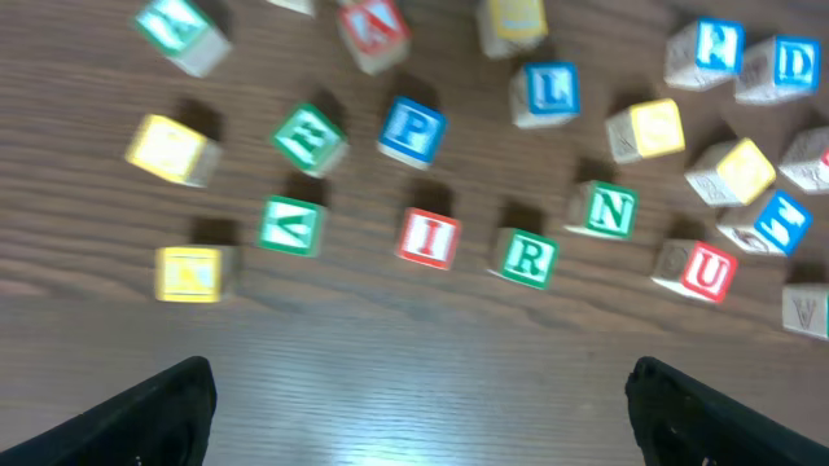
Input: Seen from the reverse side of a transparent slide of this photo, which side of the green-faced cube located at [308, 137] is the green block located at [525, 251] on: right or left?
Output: left
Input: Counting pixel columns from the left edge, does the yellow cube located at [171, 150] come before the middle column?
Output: yes
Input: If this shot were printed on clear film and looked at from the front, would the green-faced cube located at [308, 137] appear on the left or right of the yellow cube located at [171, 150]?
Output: right
